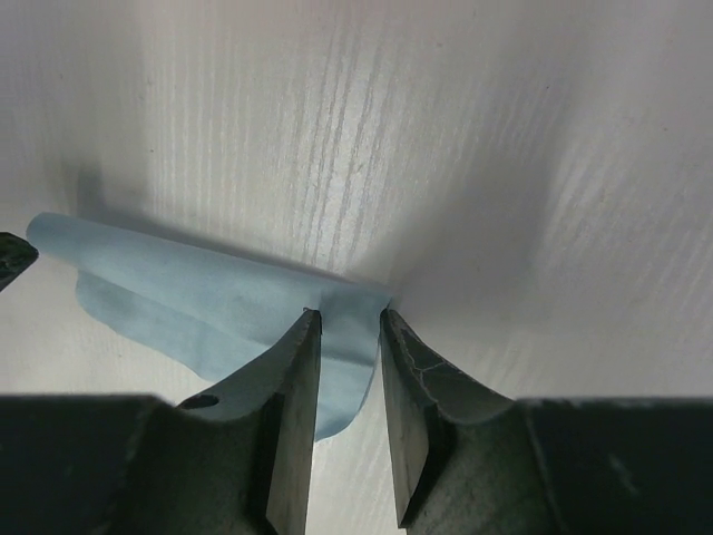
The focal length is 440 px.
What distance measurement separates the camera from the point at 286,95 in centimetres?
13.2

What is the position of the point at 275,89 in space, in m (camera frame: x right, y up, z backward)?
(-0.025, 0.055, -0.133)

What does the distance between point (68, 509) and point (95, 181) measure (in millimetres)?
168

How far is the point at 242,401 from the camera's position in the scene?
74mm

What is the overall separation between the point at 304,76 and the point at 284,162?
0.027 meters

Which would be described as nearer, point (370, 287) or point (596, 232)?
point (596, 232)

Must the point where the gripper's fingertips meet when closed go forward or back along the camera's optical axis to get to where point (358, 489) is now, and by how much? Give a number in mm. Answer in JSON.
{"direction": "forward", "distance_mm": 38}

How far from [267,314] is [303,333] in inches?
1.91

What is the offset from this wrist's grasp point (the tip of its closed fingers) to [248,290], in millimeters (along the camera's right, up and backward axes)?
(-38, 9, -10)

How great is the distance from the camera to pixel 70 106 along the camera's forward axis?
157 mm

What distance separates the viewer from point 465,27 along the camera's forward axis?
112 mm

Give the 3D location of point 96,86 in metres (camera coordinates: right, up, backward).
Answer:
(-0.091, 0.064, -0.151)

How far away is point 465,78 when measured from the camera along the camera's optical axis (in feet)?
0.382

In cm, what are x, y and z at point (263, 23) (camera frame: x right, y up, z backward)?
(-2.7, 7.2, -12.6)

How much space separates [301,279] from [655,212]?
108 millimetres

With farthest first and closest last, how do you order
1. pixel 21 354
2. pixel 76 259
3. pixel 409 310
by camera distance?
pixel 21 354 → pixel 76 259 → pixel 409 310

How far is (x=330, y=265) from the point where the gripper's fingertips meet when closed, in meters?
0.019

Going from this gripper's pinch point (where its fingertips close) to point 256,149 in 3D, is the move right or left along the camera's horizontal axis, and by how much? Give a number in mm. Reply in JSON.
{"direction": "left", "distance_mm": 31}

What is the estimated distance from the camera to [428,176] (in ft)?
0.423

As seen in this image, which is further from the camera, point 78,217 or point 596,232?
point 78,217

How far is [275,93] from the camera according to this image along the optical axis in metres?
0.133

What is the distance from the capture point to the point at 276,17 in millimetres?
125

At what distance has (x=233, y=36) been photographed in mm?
130

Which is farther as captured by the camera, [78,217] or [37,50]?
[78,217]

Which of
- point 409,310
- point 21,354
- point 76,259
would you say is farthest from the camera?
point 21,354

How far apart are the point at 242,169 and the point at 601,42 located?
4.28 inches

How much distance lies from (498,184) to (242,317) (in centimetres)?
10.3
